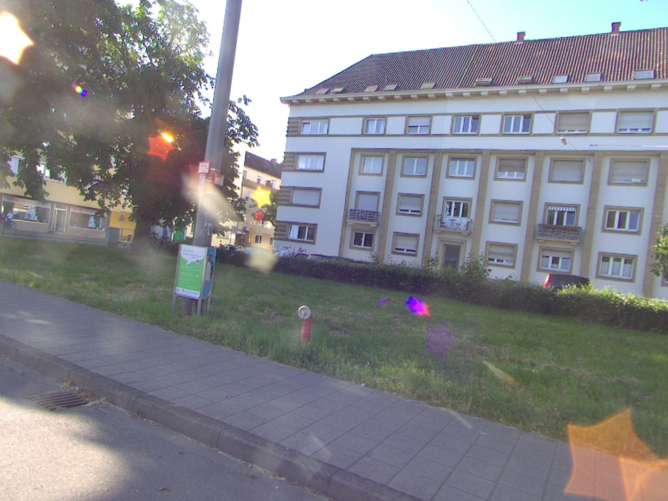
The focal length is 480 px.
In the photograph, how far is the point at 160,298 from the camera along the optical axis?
9.92 meters

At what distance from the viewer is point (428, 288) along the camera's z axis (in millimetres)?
21717

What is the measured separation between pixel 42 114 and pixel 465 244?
95.4 feet

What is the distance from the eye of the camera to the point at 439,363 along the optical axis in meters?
6.98

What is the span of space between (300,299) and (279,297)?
76 cm

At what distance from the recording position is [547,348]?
9991 mm

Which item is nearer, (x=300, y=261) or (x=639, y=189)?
(x=300, y=261)

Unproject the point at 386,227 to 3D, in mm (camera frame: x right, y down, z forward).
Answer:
(4331, -1817, 39911)

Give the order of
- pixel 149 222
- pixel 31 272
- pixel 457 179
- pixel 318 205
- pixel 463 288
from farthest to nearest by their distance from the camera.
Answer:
1. pixel 318 205
2. pixel 457 179
3. pixel 149 222
4. pixel 463 288
5. pixel 31 272

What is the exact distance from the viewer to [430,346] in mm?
8229

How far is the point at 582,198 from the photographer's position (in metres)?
34.0

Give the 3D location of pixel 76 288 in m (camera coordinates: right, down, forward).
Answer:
(-5.31, 0.74, 9.66)

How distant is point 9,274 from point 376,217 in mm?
32244

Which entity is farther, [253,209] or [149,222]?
[253,209]

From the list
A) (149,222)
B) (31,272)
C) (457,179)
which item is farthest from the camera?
(457,179)

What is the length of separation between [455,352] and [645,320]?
13.6 m

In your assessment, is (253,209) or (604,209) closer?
(604,209)

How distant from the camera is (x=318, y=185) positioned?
43.0 metres

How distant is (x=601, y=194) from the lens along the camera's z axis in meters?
33.5

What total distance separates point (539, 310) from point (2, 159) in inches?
776

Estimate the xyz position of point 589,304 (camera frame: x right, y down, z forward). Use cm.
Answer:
(977, 200, 1863)

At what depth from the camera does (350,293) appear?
17855 millimetres

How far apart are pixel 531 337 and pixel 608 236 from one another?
1025 inches
